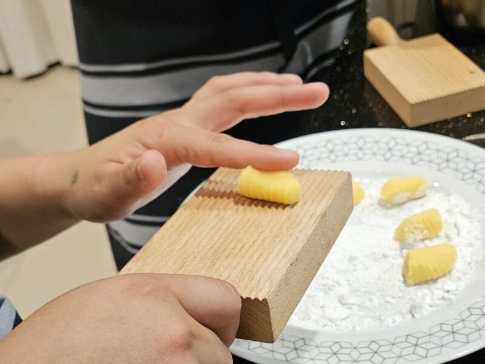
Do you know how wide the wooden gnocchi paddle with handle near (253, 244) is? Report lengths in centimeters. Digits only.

8.2

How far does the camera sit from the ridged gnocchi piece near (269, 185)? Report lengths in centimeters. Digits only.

41.0

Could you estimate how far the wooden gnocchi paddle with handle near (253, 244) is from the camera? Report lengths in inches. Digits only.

15.1

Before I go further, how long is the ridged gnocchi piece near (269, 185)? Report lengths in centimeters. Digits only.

3.1

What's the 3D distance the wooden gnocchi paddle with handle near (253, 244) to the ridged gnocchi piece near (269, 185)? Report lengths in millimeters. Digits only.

39

